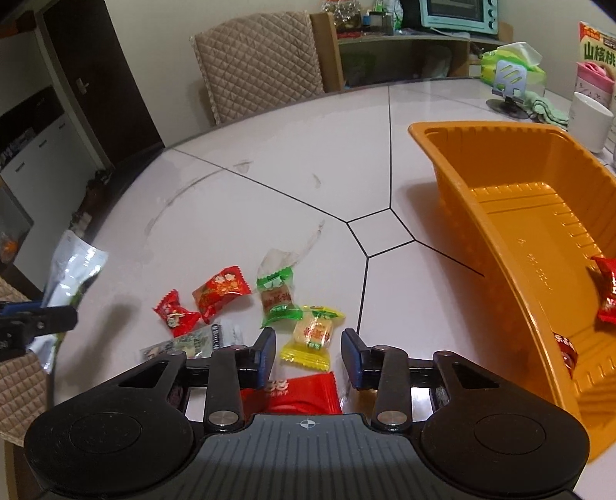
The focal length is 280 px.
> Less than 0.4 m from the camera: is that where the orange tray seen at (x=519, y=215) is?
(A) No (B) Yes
B
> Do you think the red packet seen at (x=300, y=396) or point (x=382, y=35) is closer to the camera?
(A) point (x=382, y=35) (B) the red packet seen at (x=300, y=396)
B
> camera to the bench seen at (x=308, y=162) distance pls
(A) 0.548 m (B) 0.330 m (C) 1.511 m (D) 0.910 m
B
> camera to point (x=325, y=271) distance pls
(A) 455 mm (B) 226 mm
B
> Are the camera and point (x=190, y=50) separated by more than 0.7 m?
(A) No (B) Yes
B
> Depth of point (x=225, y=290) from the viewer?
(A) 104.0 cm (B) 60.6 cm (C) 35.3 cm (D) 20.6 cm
D
